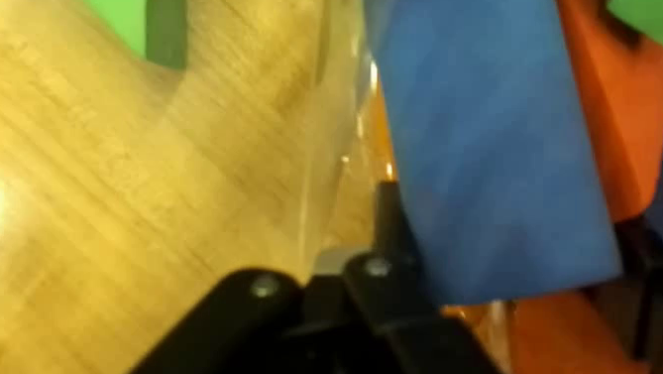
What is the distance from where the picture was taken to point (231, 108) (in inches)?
9.04

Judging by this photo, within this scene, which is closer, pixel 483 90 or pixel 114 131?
pixel 483 90

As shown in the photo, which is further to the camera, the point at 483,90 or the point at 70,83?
the point at 70,83

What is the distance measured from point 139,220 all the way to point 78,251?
2.2 centimetres

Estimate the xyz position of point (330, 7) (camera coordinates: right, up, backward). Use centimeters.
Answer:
(0.0, 5.6, -22.3)

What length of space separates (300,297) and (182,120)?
124 mm

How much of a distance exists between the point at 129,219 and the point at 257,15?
0.077 m

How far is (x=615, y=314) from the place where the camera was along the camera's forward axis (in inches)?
5.83

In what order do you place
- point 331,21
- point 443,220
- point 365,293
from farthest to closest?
point 331,21 → point 443,220 → point 365,293

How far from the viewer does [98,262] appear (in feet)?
0.783

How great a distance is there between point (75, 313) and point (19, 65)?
0.266 feet

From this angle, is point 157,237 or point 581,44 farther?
point 157,237

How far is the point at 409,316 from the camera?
104 millimetres

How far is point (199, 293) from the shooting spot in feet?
0.779

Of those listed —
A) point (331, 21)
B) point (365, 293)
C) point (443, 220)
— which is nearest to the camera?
point (365, 293)

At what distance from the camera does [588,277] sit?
131mm

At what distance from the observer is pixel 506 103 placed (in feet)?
0.439

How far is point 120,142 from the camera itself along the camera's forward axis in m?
0.234

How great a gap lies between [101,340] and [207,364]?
15.5 centimetres

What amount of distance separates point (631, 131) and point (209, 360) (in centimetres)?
10.0

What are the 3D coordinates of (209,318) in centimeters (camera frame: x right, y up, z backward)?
(-1.8, -1.9, -11.0)

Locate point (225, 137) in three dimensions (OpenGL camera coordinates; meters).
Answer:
(-0.033, 0.016, -0.231)

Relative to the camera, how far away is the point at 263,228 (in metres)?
0.234
